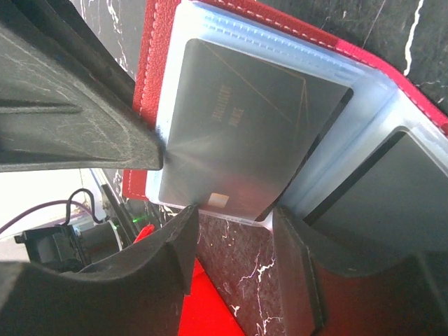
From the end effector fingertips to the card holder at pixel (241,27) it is 86 millimeters.
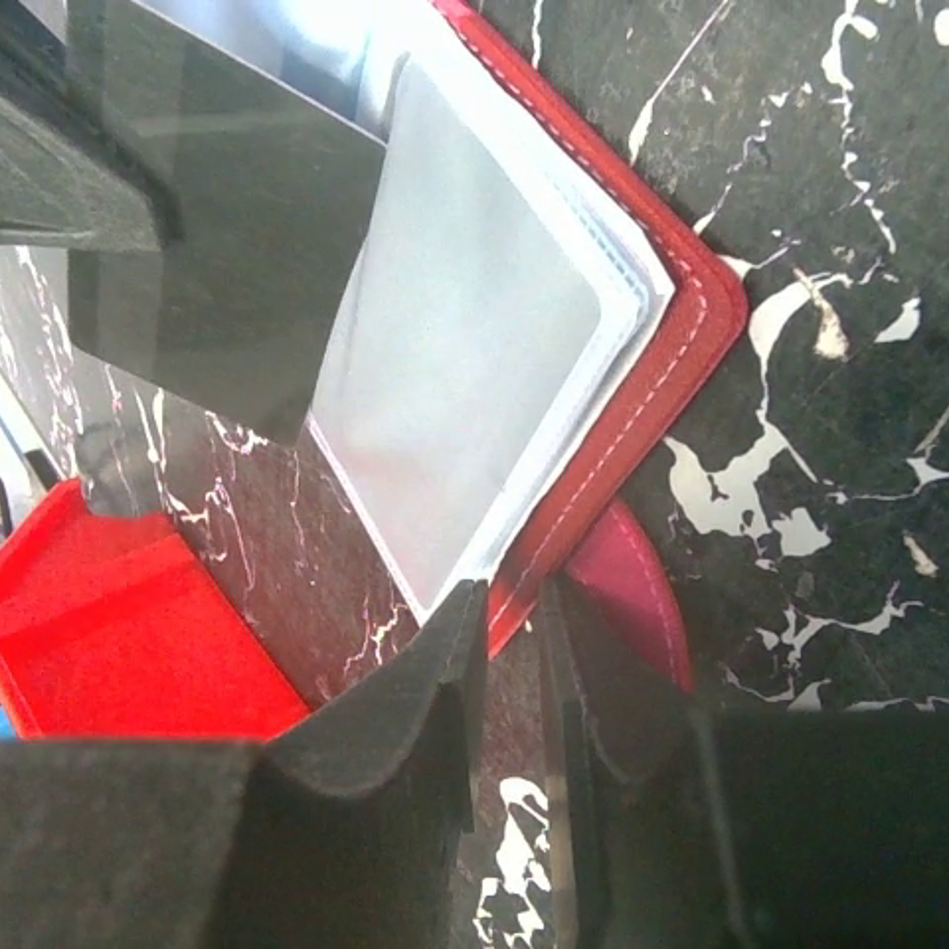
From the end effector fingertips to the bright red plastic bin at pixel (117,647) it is 197 millimeters.
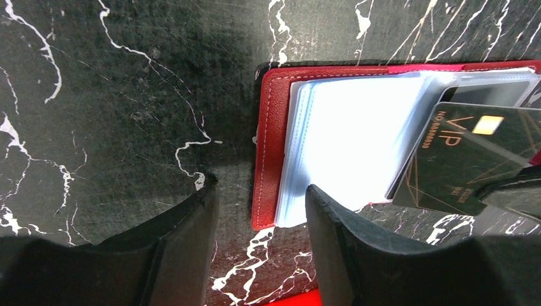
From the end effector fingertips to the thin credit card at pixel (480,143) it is 117 millimeters.
